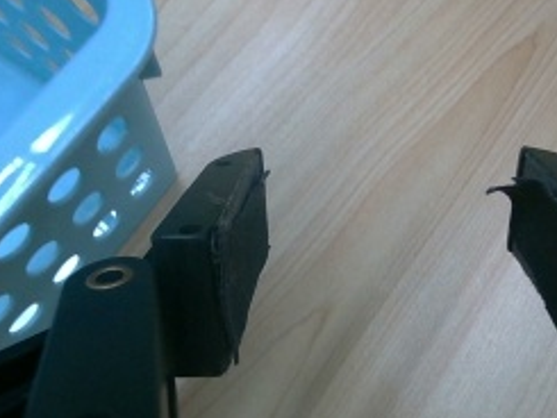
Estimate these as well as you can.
1. What's the distance to the basket seen at (12, 94) from the camera position?
180 mm
2. Which lies at a shorter distance from the camera: the spot at (339, 176) or the spot at (126, 67)?
The spot at (126, 67)
3. Between the spot at (380, 105) and the spot at (294, 362), which is at greater depth?
The spot at (380, 105)
4. Distance from the basket seen at (12, 94) to the spot at (510, 23)?
191 mm
5. Say how far the spot at (294, 362) is from the spot at (380, 105).
96 mm
6. Which one's further back, the spot at (510, 23) or the spot at (367, 371)?
The spot at (510, 23)
7. How far is the spot at (367, 371) to the spot at (339, 176)?
65 mm
